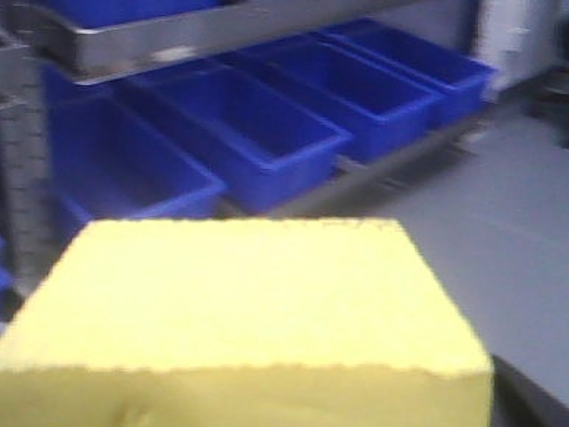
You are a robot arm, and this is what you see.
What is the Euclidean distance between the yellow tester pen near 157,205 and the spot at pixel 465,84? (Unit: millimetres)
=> Yellow tester pen not found.
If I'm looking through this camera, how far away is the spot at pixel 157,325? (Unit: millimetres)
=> 87mm.
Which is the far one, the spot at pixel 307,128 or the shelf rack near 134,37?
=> The spot at pixel 307,128.
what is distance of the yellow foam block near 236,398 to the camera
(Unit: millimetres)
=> 80mm.
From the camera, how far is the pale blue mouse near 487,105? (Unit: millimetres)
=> Not in frame.
